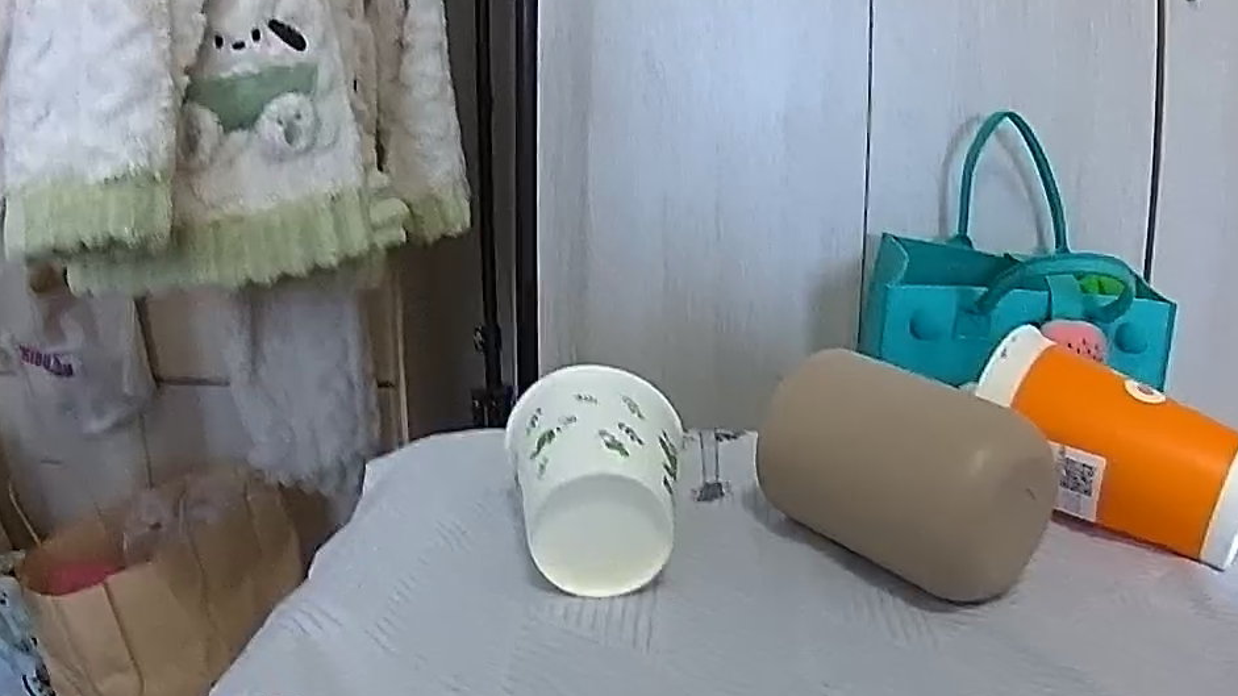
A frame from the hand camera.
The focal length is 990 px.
1. If this image were projected onto a thin screen and watched from behind the screen, would the orange cup at (1121, 458) appear to the left or right of the white cup at (595, 491)?
left
2. Turning the photo upside down by flipping it top to bottom, on which side would the orange cup at (1121, 458) appear, right or left?
right
3. If objects are stored in an array ordered by image column, with index 0 at the left, which gets index 0: the white cup at (595, 491) or the tan cup at (897, 491)?
the white cup
